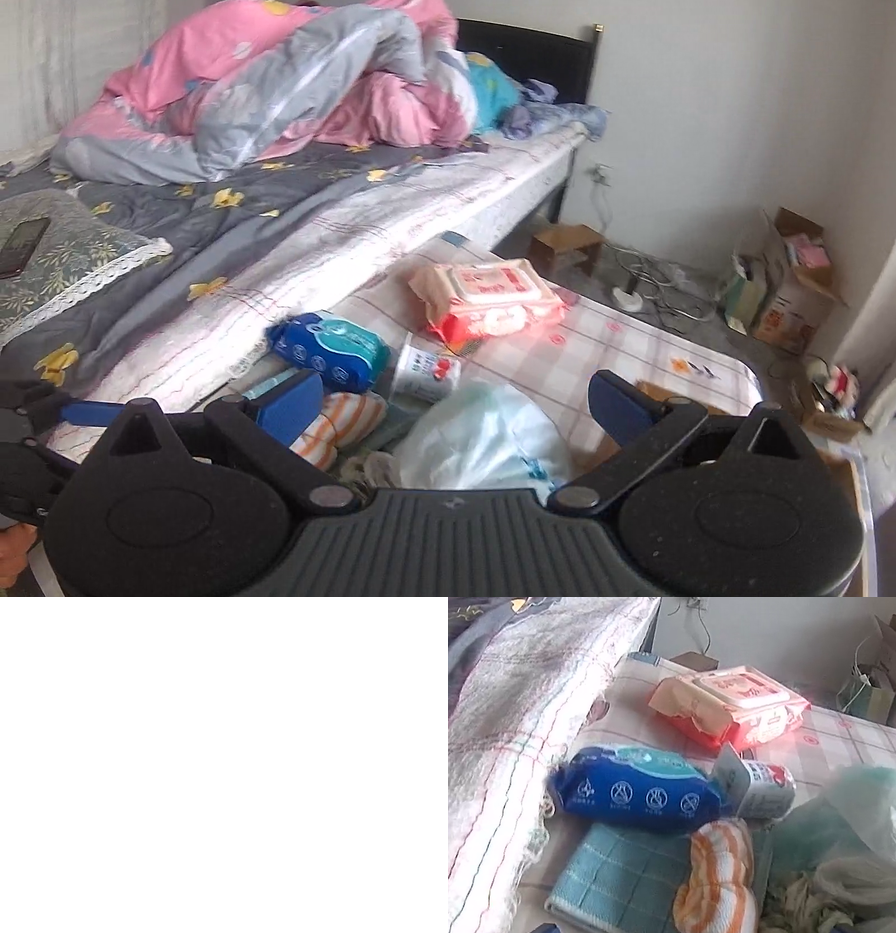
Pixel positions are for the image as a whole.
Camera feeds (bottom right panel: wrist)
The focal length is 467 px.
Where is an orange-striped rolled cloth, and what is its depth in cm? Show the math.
Location: (721, 895)
Endpoints: (674, 898), (752, 891)
Apparent span = sqrt((752 - 674)^2 + (898 - 891)^2) = 78 px
Physical span: about 5.1 cm
Distance = focal length * physical span / apparent span = 467 * 5.1 / 78 = 30.5 cm
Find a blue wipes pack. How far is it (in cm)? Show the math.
Location: (634, 795)
Endpoints: (555, 774), (726, 800)
Apparent span = sqrt((726 - 555)^2 + (800 - 774)^2) = 173 px
Physical span: about 13.3 cm
Distance = focal length * physical span / apparent span = 467 * 13.3 / 173 = 35.9 cm
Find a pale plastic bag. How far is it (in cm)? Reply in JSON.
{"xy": [883, 826], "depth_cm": 29.2}
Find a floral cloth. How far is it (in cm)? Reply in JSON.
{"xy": [790, 932], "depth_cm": 29.2}
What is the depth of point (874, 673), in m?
1.842
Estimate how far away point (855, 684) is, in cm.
180.7
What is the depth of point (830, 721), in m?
0.666
